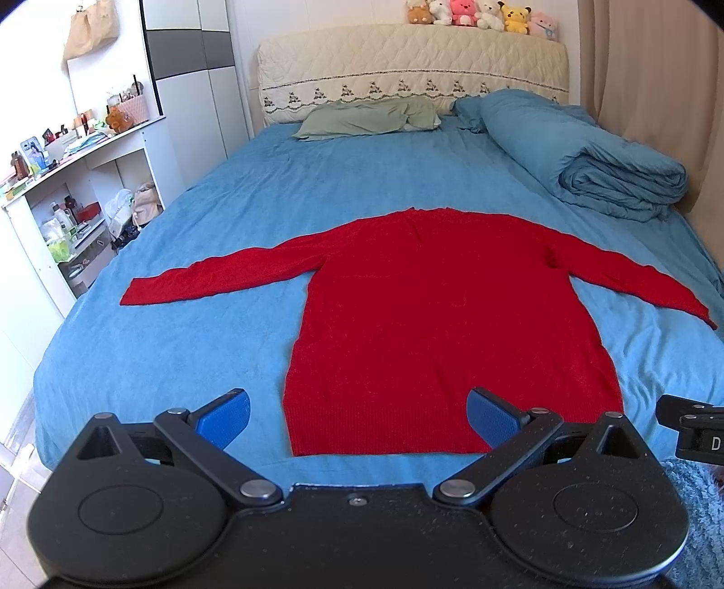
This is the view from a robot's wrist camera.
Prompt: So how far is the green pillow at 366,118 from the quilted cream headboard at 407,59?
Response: ~56.4cm.

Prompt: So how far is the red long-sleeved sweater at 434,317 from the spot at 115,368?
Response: ~51.4cm.

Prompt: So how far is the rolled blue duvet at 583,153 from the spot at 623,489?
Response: ~91.2cm.

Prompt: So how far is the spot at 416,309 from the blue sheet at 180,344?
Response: ~36.8cm.

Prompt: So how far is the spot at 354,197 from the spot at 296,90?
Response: ~134.2cm.

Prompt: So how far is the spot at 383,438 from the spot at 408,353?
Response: ~12.6cm.

